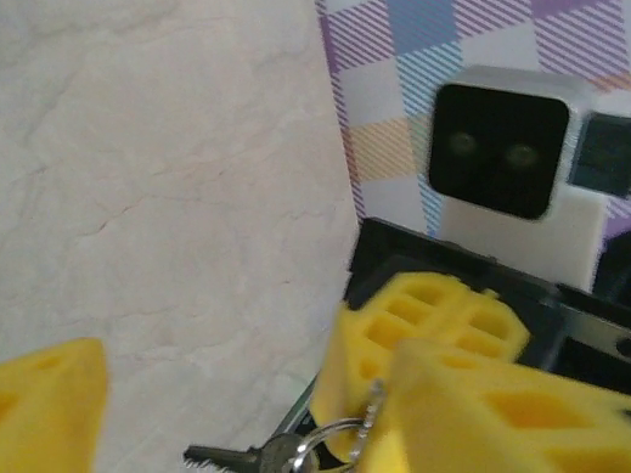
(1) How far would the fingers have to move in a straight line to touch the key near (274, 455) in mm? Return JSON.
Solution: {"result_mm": 38}
